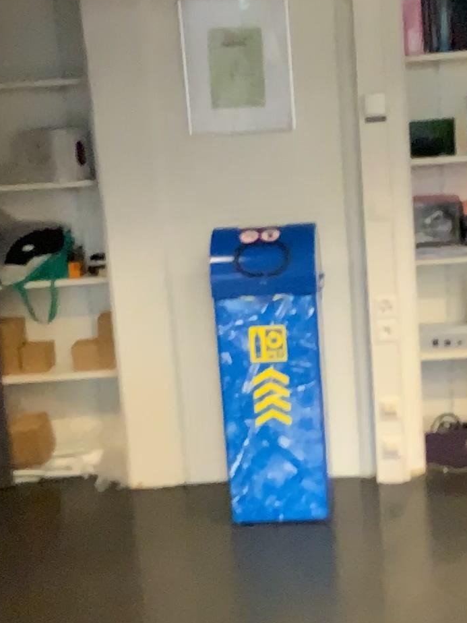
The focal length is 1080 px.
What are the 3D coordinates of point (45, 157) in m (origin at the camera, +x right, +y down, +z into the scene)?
(-0.78, -0.64, 4.59)

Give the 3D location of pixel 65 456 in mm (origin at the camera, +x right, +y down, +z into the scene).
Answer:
(-733, 635, 4799)

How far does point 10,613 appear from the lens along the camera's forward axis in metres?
3.40

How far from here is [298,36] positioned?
4.11 m

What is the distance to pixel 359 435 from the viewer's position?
4283 mm

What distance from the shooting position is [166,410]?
4429 mm

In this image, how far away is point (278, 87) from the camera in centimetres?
416

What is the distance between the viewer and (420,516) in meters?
3.95

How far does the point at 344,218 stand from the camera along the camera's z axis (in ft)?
13.8

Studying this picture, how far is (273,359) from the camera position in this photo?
3.84 meters

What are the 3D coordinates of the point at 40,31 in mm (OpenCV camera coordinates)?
(-793, -1155, 4532)

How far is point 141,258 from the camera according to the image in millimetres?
4331
